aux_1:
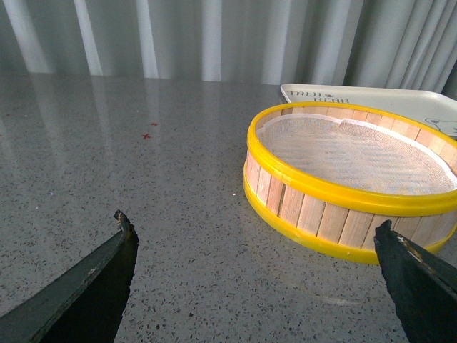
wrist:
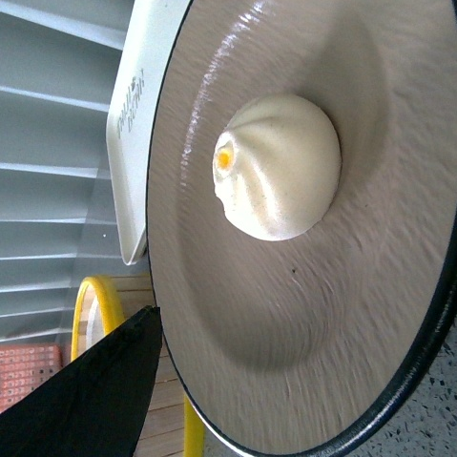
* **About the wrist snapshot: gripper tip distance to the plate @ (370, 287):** 0.9 inches
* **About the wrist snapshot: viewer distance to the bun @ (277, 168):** 5.2 inches
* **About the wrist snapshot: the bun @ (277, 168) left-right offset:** Left by 0.3 inches
